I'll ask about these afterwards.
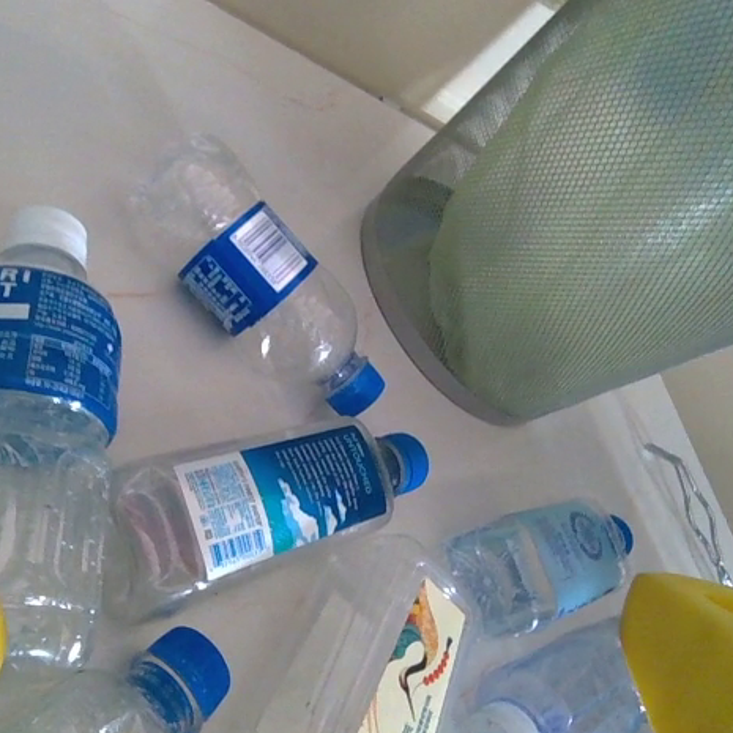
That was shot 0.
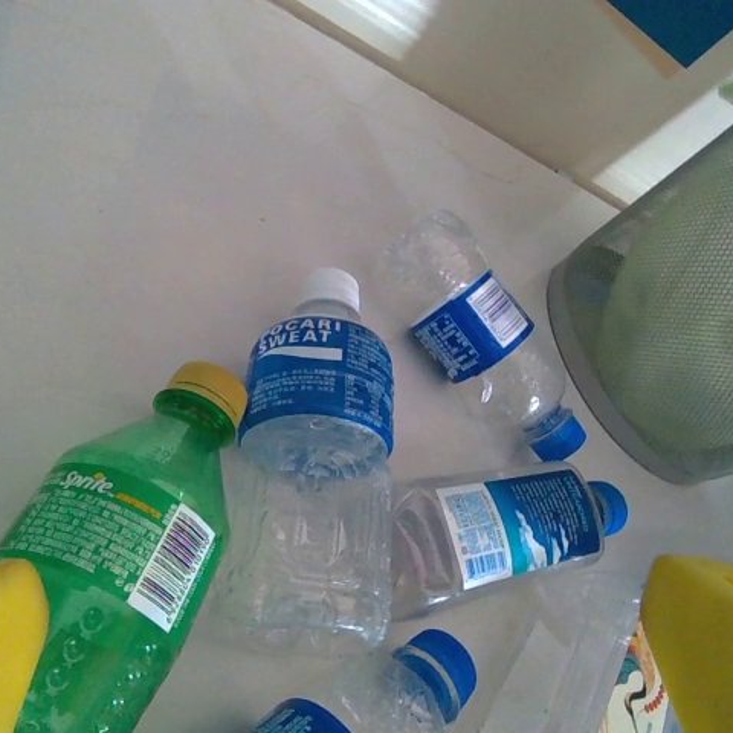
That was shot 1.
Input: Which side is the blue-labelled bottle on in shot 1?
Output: right
